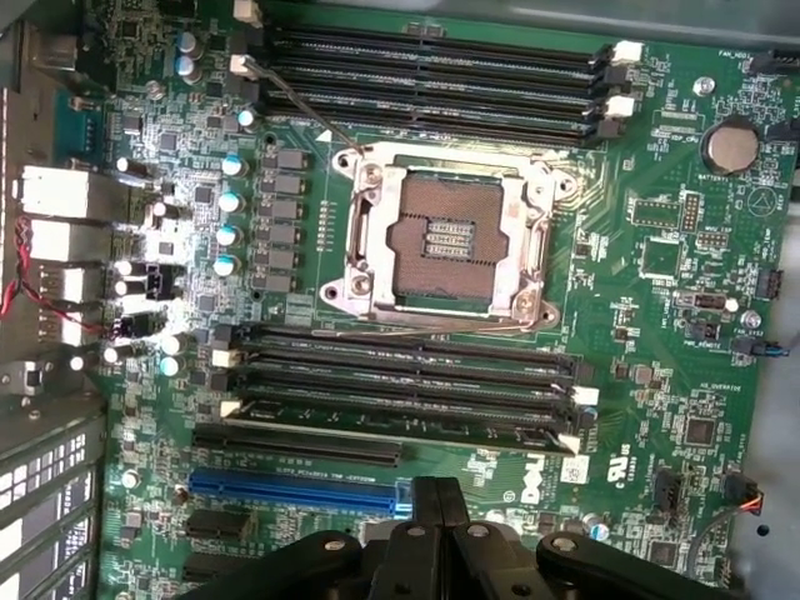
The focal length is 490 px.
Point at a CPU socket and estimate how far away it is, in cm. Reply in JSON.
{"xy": [448, 230], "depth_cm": 20.9}
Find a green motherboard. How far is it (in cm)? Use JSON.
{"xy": [659, 236], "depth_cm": 21.0}
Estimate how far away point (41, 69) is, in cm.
18.4
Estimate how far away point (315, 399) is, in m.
0.214
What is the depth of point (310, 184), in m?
0.210
